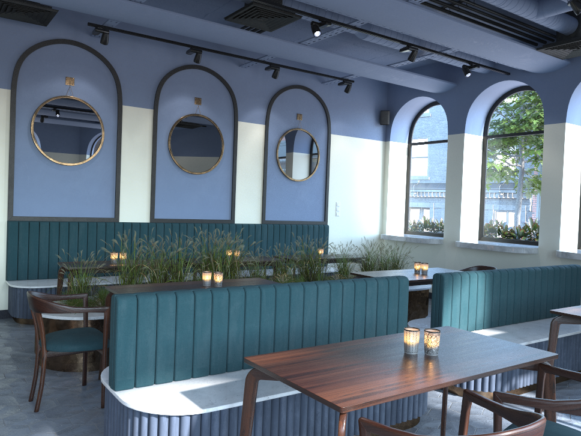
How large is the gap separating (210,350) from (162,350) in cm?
30

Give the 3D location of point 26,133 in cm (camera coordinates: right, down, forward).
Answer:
(-314, -101, 634)

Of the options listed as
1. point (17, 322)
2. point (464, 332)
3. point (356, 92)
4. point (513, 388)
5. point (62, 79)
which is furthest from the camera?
point (356, 92)

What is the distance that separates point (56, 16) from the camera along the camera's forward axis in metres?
6.47

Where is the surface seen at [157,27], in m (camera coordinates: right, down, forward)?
(-1.49, -2.12, 5.95)

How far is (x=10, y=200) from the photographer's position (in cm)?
625

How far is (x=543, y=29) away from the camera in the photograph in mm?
6998

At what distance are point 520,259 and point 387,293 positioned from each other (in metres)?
4.39

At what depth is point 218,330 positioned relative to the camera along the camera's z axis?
10.2 feet

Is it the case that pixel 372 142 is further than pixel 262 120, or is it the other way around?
pixel 372 142

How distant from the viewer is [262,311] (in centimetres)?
328

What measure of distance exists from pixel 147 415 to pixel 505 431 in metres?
1.71

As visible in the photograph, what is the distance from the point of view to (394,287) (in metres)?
3.94

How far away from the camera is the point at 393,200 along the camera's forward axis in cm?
974

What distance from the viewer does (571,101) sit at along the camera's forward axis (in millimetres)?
6985

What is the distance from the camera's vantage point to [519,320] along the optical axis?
4892 mm

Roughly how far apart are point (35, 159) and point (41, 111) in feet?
1.91

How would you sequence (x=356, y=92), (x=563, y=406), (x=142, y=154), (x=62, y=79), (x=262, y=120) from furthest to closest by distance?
1. (x=356, y=92)
2. (x=262, y=120)
3. (x=142, y=154)
4. (x=62, y=79)
5. (x=563, y=406)

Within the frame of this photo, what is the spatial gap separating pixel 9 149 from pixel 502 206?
6.93 meters

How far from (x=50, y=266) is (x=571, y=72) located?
278 inches

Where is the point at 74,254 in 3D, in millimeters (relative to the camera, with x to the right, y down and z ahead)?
(-2689, 451, 6629)

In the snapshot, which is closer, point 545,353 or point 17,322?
point 545,353

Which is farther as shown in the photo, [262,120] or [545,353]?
[262,120]
